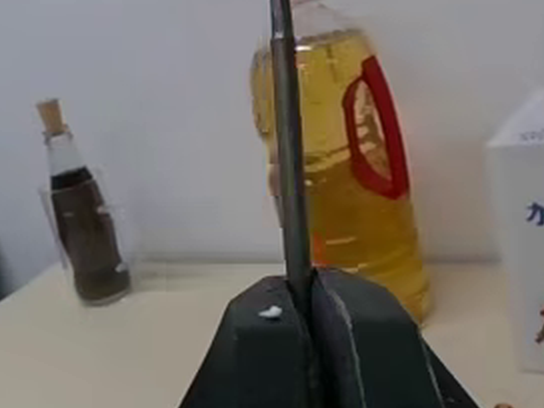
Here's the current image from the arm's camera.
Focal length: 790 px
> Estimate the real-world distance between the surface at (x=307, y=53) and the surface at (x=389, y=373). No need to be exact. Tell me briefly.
About 49 cm, straight-line.
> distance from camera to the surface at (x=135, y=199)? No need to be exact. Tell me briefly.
Depth: 81 cm.
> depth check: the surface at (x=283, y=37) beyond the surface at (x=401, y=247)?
Nope
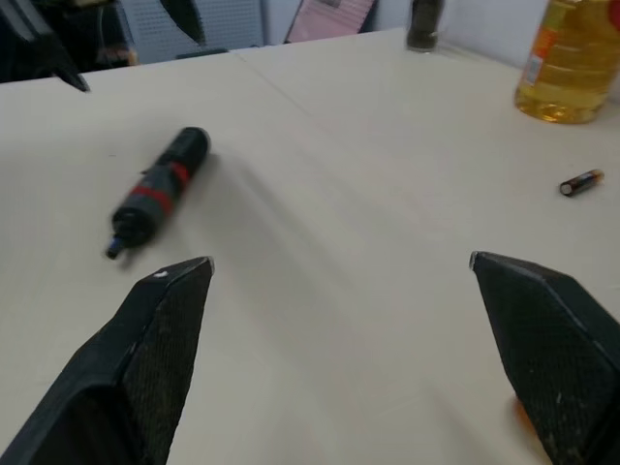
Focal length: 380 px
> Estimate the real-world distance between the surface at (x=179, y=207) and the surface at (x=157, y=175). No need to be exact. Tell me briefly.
About 3 cm, straight-line.
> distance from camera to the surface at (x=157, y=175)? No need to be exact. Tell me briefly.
Depth: 32 cm.
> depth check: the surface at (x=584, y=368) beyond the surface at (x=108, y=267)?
Nope
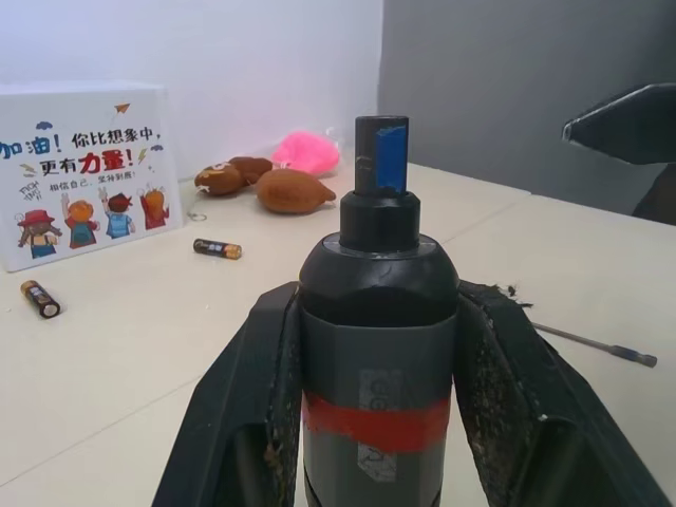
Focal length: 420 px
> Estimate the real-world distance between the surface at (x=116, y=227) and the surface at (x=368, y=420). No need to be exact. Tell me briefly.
About 43 cm, straight-line.
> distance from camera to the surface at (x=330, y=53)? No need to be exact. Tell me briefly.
Depth: 78 cm.
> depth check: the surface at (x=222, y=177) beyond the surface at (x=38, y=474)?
Yep
